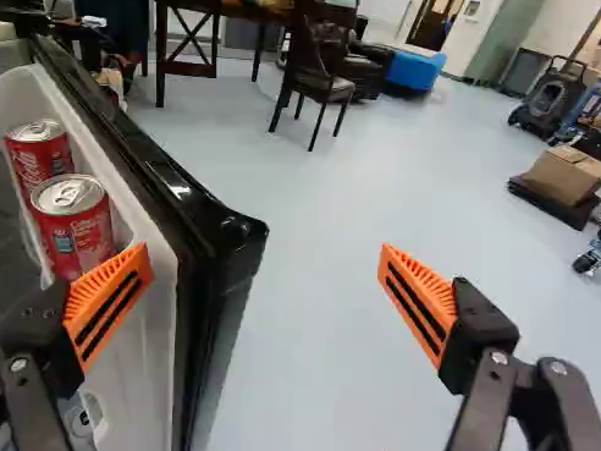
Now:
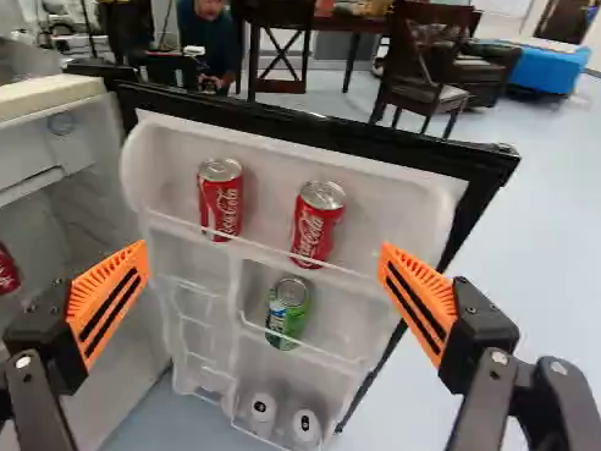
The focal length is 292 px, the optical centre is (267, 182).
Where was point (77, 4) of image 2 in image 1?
out of view
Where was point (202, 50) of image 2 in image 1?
[103, 22]
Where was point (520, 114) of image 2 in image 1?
[395, 106]
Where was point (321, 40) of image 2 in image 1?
[231, 28]
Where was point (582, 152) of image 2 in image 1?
[437, 135]
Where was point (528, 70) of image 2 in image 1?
[400, 69]
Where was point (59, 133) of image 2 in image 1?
out of view
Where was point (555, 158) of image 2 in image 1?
[418, 140]
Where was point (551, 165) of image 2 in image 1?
[416, 146]
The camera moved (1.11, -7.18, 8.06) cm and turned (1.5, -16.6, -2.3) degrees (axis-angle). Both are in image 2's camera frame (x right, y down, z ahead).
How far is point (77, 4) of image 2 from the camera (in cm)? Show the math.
In image 1: out of view, so can't triangulate
Depth by eye ~ 217.3 cm
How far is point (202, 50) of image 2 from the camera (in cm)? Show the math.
In image 1: (103, 22)
Lens distortion: small
Without the rotation = (103, 22) rotated by (-1.5, 16.6, 2.3) degrees = (208, 43)
Disparity in y = 43 - 50 = -7 px, too small to triangulate
Depth by eye ~ 145.6 cm
